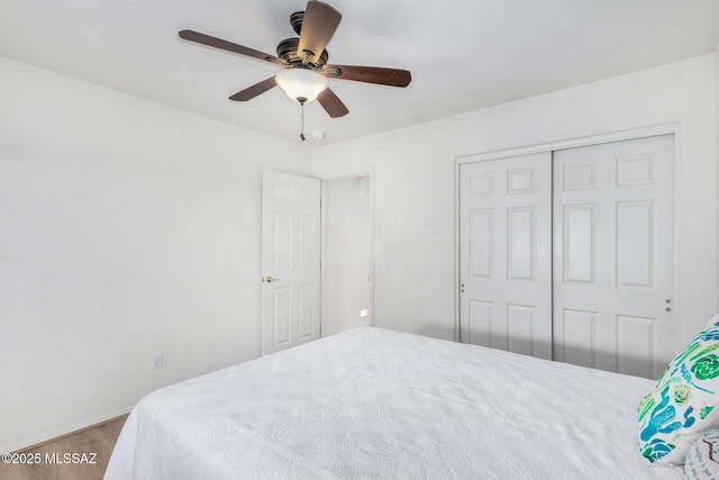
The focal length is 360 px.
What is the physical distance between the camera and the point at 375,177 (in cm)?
363

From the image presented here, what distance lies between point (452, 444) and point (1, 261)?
2.69 meters

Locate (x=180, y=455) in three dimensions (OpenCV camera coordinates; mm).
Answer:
(-583, 702, 1167)

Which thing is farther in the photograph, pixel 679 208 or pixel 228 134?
pixel 228 134

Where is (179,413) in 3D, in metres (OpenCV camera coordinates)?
(-0.66, 0.64, 1.32)

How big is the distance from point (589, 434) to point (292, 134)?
334 cm

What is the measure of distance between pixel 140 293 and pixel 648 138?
12.3 feet

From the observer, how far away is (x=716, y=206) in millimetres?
2070

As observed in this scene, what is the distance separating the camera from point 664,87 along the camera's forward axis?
2244 mm

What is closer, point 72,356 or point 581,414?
point 581,414

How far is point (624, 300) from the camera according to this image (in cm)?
243

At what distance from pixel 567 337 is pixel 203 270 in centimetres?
297

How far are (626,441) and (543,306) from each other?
1.69 meters

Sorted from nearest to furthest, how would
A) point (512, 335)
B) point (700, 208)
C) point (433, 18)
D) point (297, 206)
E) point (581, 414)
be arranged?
point (581, 414) < point (433, 18) < point (700, 208) < point (512, 335) < point (297, 206)

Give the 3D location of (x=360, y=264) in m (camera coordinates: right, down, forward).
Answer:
(0.01, 0.31, 4.51)

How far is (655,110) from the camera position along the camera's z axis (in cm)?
228

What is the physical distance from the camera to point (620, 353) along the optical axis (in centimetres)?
243

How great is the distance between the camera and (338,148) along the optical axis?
3.96 meters

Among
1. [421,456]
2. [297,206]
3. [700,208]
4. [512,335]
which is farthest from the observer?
[297,206]

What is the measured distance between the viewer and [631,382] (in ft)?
5.21

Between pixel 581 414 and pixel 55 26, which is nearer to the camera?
pixel 581 414

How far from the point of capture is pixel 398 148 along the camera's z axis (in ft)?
11.4

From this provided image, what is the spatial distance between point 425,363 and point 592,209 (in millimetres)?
1694
